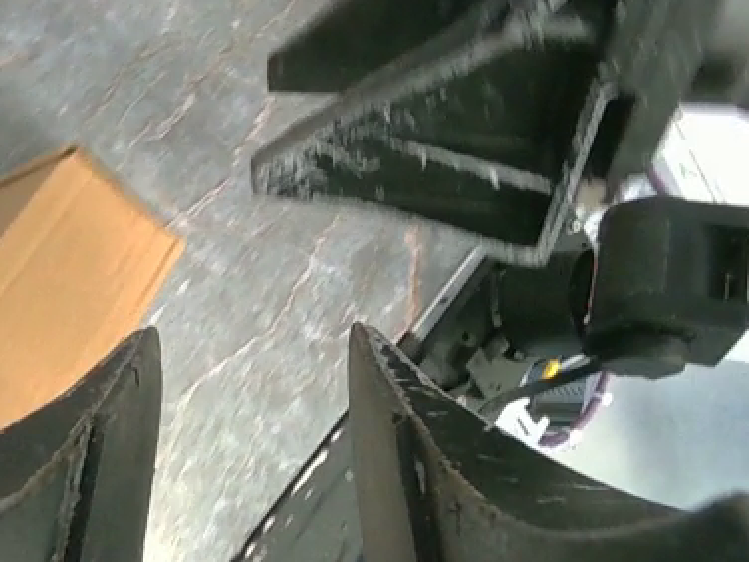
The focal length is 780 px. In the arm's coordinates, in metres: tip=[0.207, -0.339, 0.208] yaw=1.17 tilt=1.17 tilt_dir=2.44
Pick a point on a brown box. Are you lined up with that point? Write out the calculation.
Brown box: pixel (54, 268)
Spot straight below the gripper: (58, 370)
Gap right in the image ≈ -0.002 m
Gap up in the image ≈ 0.032 m
Image right, in the arm's axes = (cos(yaw), sin(yaw)) = (cos(1.17), sin(1.17)) = (0.390, 0.921)
Image up, in the arm's axes = (-sin(yaw), cos(yaw)) = (-0.921, 0.390)
Move = gap right × image right + gap up × image up = -0.002 × (0.390, 0.921) + 0.032 × (-0.921, 0.390) = (-0.030, 0.011) m
New position = tip + move = (0.207, -0.339) + (-0.030, 0.011) = (0.177, -0.328) m
Length of the move = √((-0.030)² + 0.011²) = 0.032 m
Lined up (within 0.02 m)? 0.032 ≥ 0.02, so no
